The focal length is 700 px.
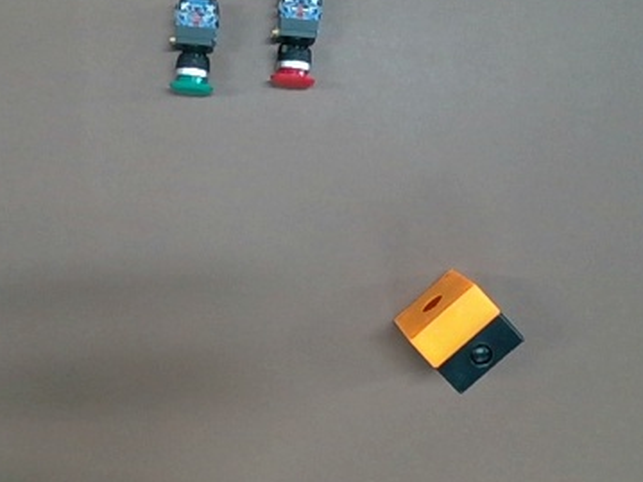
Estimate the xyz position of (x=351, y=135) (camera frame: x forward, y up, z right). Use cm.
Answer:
(63.4, 9.5, 2.6)

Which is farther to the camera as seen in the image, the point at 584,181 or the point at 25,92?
the point at 584,181

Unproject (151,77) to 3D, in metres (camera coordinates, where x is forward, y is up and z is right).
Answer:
(0.611, 0.146, -0.153)

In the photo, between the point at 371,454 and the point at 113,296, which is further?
the point at 371,454

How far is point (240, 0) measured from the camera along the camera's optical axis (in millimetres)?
609

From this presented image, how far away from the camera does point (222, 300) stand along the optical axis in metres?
0.643

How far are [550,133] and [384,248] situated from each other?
0.180 metres

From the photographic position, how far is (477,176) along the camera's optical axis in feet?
2.130

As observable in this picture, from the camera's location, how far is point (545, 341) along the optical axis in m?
0.676

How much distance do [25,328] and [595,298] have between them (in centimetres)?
53.6

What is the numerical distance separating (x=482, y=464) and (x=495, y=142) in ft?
1.016

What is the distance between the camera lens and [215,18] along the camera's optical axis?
587 mm

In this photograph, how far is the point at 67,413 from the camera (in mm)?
644

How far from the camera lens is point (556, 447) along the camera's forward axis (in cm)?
69.3

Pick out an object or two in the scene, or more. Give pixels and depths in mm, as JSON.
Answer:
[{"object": "red button", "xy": [292, 42], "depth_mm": 601}, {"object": "orange cube", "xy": [454, 328], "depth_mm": 587}]

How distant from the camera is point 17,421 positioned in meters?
0.641

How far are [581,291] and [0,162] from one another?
55.0 centimetres
